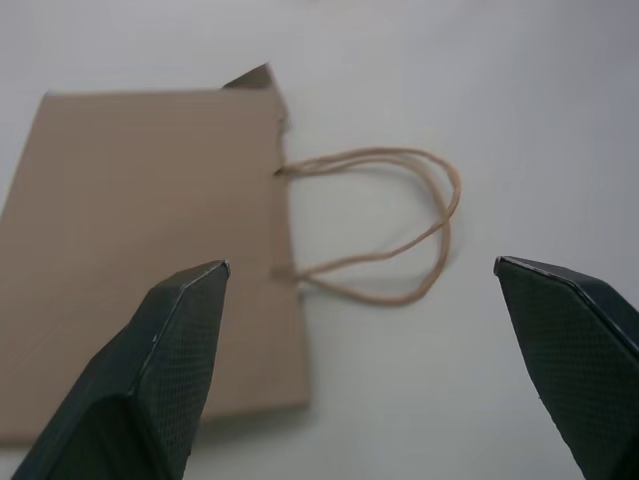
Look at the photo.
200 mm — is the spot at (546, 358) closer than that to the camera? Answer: yes
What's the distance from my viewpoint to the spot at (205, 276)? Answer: about 83 mm
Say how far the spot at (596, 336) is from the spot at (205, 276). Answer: about 73 mm
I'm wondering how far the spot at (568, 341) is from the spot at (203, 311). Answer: about 71 mm
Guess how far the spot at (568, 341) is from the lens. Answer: about 72 mm
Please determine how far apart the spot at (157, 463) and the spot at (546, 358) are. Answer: about 74 mm
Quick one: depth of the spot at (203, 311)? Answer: about 80 mm
